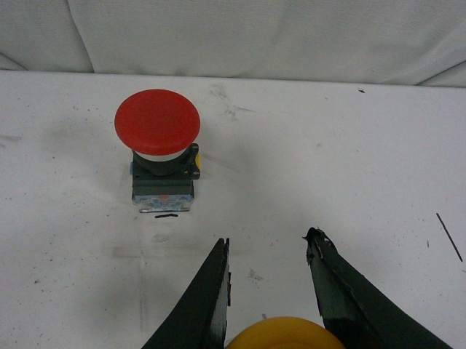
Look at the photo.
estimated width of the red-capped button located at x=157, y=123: 3.7 centimeters
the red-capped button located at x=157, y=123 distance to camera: 13.2 centimeters
